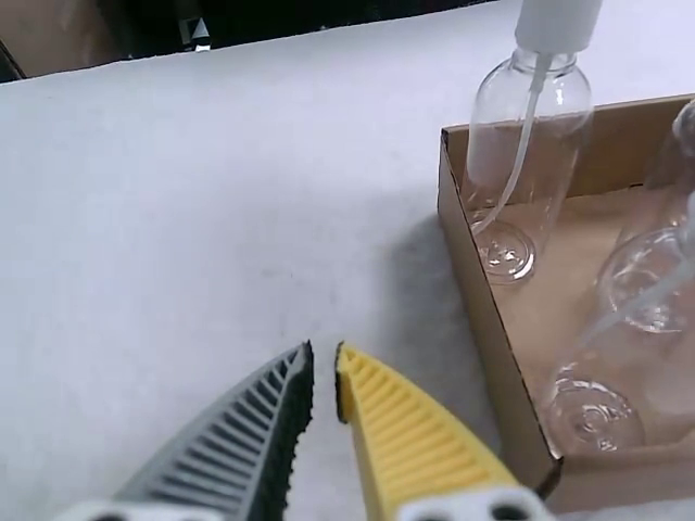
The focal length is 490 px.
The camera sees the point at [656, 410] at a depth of 18.1 centimetres.
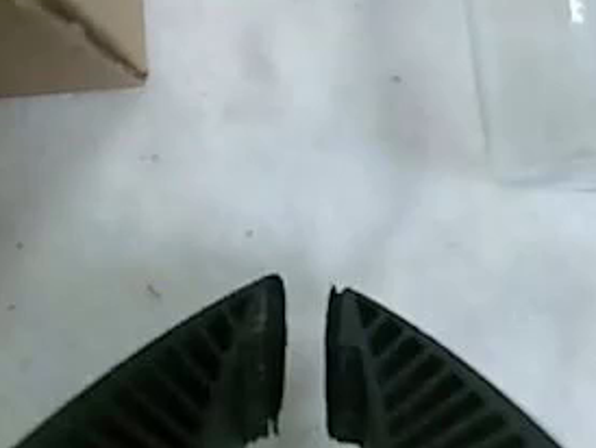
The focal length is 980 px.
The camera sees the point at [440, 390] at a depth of 11.8 centimetres.
